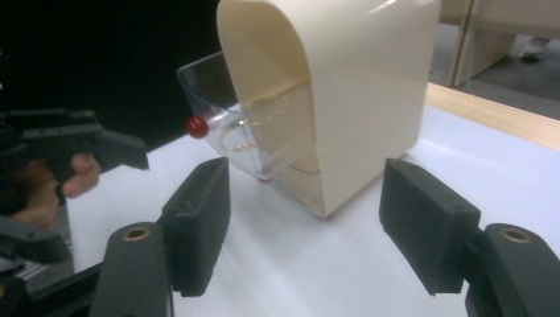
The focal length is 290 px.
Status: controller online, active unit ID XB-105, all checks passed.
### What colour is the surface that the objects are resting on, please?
They are resting on a white tabletop surface.

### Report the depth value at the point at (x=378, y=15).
0.211 meters

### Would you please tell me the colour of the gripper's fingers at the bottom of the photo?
The gripper's fingers are dark grey.

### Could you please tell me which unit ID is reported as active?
XB-105

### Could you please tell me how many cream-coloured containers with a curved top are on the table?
There is one cream-coloured container with a curved top.

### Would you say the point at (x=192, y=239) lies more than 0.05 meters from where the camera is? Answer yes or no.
Yes

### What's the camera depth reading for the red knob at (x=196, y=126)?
0.222 meters

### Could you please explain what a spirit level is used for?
A spirit level is used to check whether a surface is perfectly horizontal or vertical.

